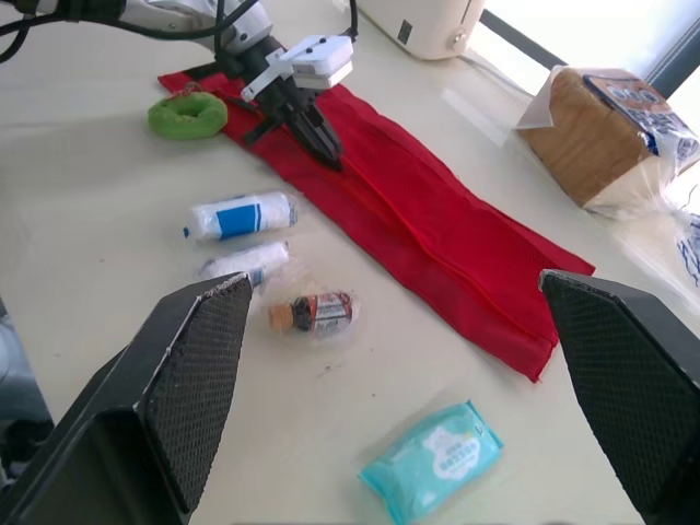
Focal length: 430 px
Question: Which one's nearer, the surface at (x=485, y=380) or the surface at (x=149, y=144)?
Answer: The surface at (x=485, y=380).

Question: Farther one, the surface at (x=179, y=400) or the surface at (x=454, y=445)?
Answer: The surface at (x=454, y=445).

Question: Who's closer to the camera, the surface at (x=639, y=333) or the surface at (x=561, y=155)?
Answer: The surface at (x=639, y=333).

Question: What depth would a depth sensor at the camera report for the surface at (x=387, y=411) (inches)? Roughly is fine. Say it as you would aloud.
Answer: Twelve inches.

